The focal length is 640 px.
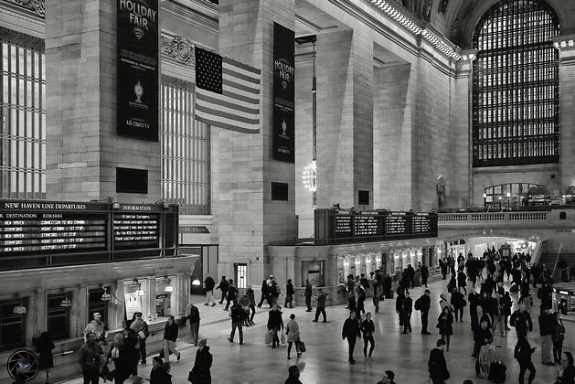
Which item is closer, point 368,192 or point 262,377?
point 262,377

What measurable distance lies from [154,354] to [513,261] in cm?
2228

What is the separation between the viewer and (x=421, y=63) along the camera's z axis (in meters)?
42.0

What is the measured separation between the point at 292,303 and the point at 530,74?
122 feet

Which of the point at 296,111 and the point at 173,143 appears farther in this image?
the point at 296,111

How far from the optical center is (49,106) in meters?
18.1

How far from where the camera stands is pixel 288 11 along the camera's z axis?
26.1 metres

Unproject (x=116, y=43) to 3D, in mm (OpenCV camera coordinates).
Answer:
(-4726, -4107, 17624)

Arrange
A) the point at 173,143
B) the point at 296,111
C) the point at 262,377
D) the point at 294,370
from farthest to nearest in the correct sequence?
the point at 296,111, the point at 173,143, the point at 262,377, the point at 294,370

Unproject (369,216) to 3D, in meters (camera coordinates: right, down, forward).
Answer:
(3.69, 1.09, 28.62)

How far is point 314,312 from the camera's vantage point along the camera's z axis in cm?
2259

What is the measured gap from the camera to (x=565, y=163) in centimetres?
4818

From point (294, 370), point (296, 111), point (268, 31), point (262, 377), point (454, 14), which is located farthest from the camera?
point (454, 14)

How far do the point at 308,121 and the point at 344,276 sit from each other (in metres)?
17.0

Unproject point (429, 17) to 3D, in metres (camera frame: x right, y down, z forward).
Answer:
(9.48, -11.65, 42.70)

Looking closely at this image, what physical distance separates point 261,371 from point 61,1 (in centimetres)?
1172

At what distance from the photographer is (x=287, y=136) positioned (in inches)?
1004

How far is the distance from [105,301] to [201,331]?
14.9 ft

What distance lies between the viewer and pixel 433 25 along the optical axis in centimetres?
4702

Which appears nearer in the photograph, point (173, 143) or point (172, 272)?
point (172, 272)

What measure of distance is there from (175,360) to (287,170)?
12185 mm

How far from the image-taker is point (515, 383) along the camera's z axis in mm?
12744

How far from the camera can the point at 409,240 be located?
32.1 meters
